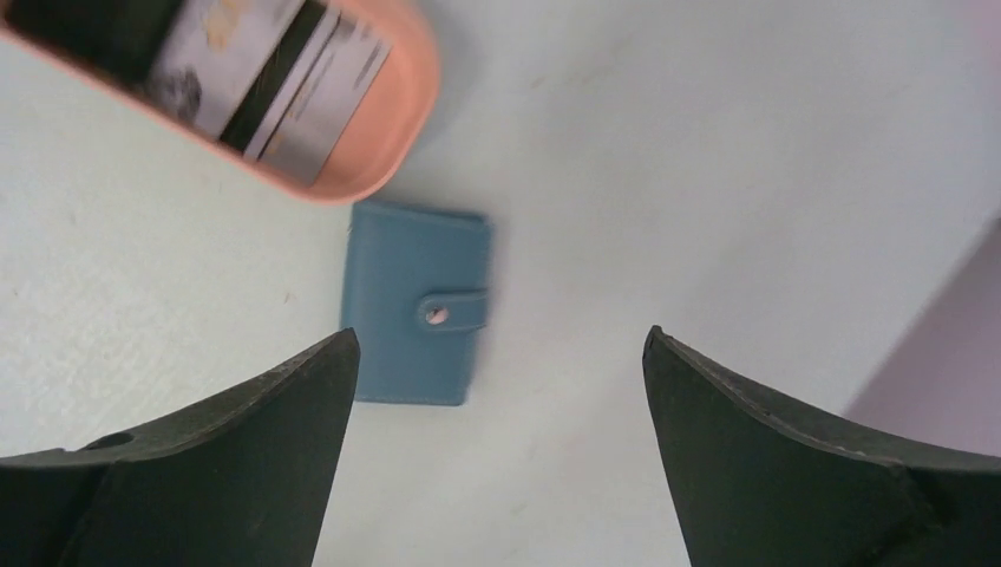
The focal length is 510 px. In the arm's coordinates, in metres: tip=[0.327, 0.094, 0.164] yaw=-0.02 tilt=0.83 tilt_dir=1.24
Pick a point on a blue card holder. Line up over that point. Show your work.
Blue card holder: at (418, 248)
Where the gripper would land: (422, 287)
Error right in the picture ≈ -0.002 m
Error up in the picture ≈ 0.021 m
Picture right, in the arm's axes = (cos(yaw), sin(yaw)) = (cos(-0.02), sin(-0.02)) = (1.000, -0.020)
Picture up, in the arm's axes = (-sin(yaw), cos(yaw)) = (0.020, 1.000)
Move = error right × picture right + error up × picture up = -0.002 × (1.000, -0.020) + 0.021 × (0.020, 1.000) = (-0.002, 0.021) m
New position = tip + move = (0.327, 0.094) + (-0.002, 0.021) = (0.325, 0.115) m
Distance to move = √((-0.002)² + 0.021²) = 0.021 m
Lined up before moving (within 0.02 m)? 0.021 ≥ 0.02, so no
